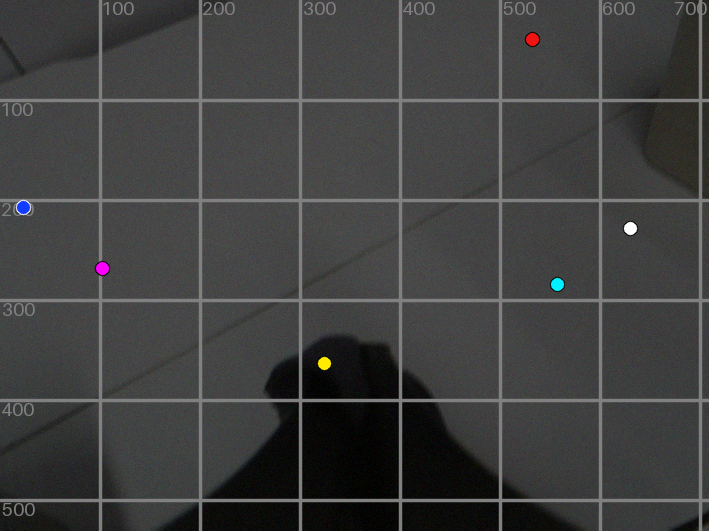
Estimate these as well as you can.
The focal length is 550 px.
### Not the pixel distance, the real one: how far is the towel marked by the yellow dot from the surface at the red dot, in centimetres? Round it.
75 centimetres

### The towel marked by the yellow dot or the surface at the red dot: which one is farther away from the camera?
the surface at the red dot

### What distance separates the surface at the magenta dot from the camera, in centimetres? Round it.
59 centimetres

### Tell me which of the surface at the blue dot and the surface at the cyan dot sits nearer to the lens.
the surface at the cyan dot

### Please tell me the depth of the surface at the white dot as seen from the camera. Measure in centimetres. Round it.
54 centimetres

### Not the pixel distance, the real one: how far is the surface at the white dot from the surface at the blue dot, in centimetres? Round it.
68 centimetres

